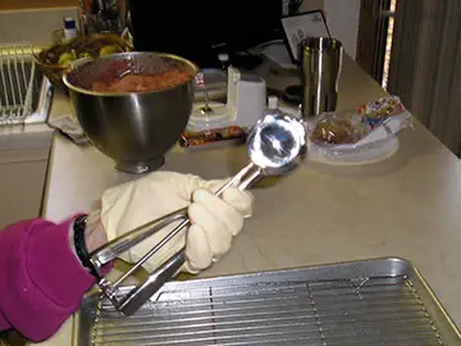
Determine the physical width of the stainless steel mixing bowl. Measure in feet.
0.7 feet.

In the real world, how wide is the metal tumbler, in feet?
0.2 feet.

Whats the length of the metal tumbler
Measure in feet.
0.5 feet.

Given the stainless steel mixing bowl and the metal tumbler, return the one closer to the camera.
The stainless steel mixing bowl.

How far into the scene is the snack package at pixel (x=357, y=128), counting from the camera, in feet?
5.1 feet.

